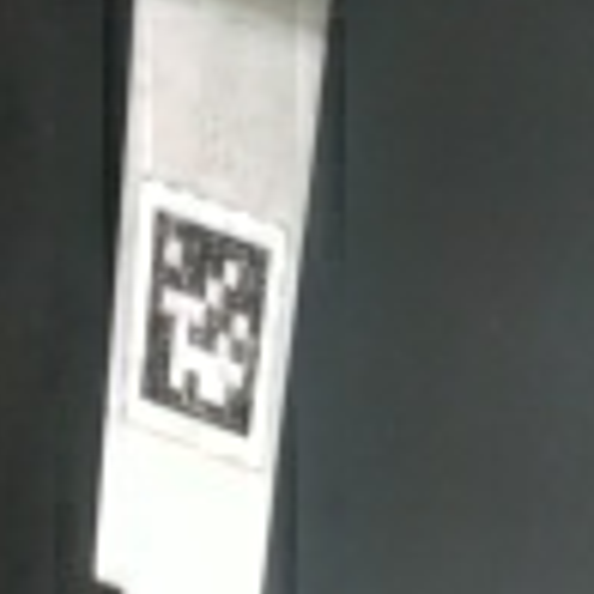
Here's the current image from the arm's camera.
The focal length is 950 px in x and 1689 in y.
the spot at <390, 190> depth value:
7.2 in.
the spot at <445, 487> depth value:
7.7 in.
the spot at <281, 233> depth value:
6.0 in.
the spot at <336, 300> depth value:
7.4 in.
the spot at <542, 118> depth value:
7.1 in.
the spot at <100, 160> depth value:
7.3 in.
